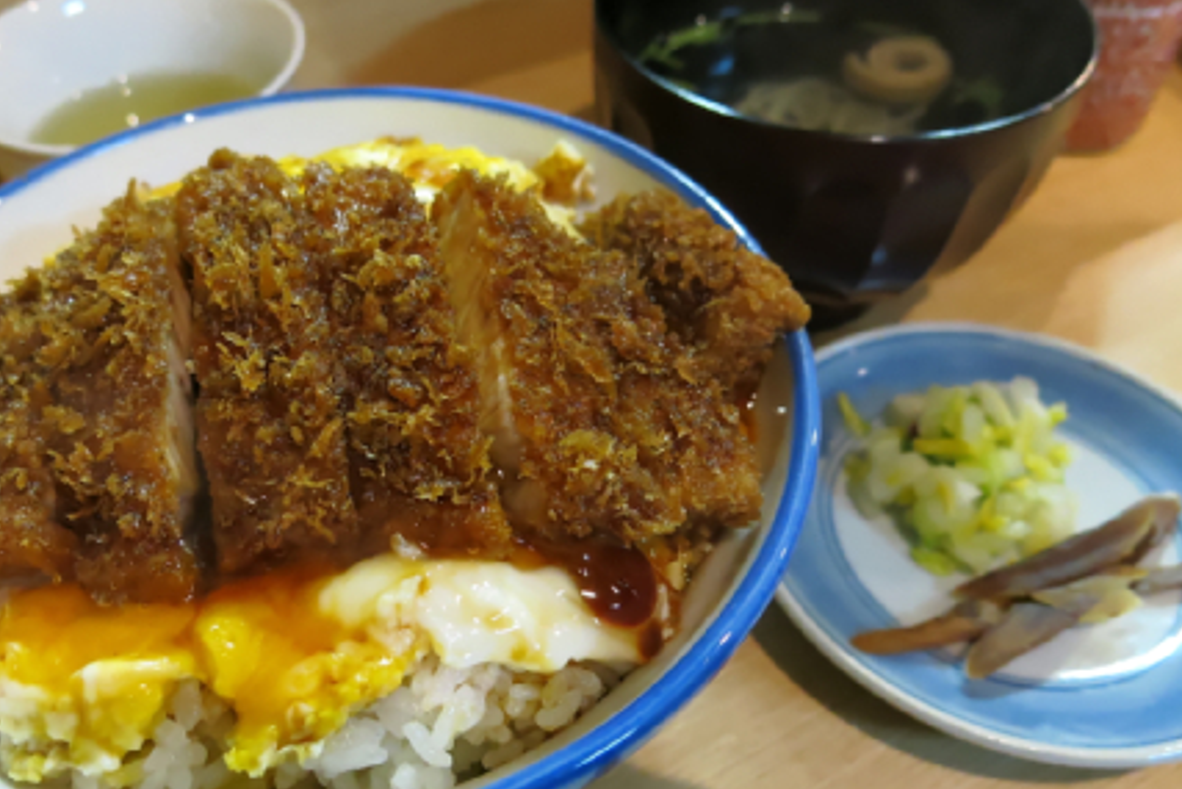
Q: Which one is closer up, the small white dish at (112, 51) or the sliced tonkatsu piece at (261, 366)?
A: The sliced tonkatsu piece
